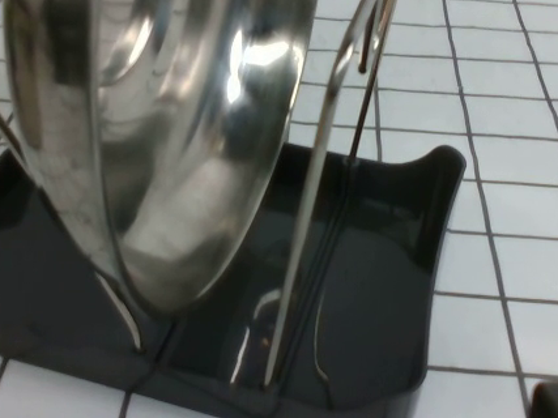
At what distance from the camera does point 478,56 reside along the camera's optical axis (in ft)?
1.63

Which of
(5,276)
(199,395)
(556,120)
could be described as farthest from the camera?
(556,120)

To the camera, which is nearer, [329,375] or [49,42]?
[49,42]

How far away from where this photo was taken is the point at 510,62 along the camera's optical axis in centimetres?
49.4

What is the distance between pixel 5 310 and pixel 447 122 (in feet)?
0.83

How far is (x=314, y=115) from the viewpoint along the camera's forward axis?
1.438 feet

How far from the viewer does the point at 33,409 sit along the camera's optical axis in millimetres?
289

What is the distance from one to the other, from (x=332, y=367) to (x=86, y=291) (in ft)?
0.35

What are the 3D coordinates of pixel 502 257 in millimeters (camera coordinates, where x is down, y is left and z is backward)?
(23, -102, -365)

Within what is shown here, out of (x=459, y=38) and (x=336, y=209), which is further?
(x=459, y=38)

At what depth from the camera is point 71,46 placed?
0.509 ft

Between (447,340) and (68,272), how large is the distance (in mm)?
162

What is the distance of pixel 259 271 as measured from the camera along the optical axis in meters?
0.34

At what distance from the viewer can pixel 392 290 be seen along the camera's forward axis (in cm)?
34.1

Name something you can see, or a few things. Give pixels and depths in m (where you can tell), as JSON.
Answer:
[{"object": "lid", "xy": [183, 93]}, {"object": "dark grey tray", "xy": [379, 327], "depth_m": 0.325}]

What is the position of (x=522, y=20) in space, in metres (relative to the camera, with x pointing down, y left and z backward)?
(-0.125, -0.161, -0.534)

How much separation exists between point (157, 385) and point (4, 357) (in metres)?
0.06

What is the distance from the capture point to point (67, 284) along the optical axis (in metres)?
0.33
